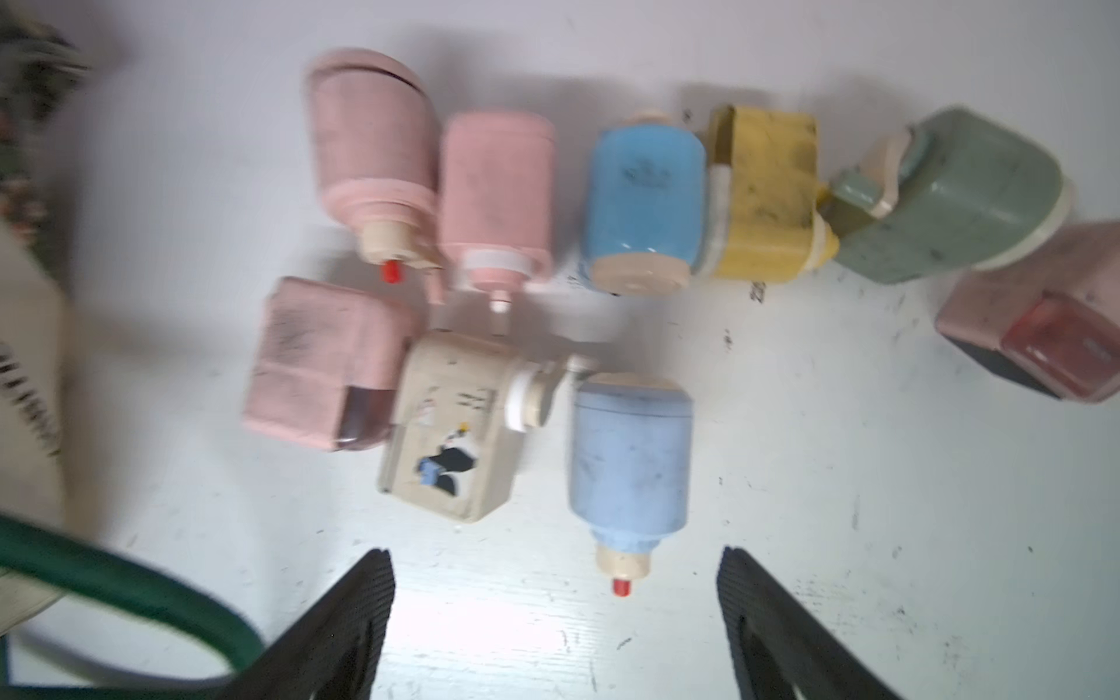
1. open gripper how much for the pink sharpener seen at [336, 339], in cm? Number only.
7.0
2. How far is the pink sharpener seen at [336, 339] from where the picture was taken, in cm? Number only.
19.7
